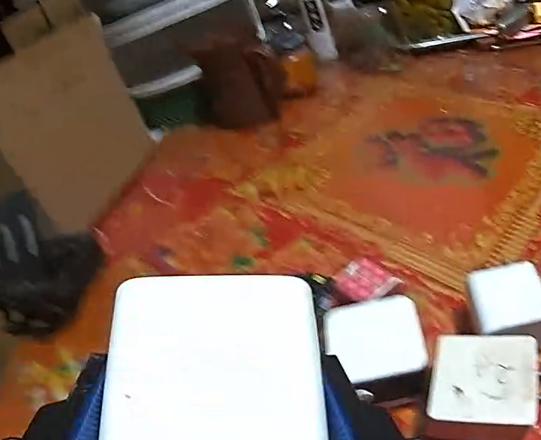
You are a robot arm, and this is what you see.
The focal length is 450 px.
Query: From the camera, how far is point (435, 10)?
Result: 57.7 cm.
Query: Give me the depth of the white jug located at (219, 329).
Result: Not found.
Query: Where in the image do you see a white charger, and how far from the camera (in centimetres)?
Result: (214, 383), 9.6 cm
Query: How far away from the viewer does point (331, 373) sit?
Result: 10.4 cm.
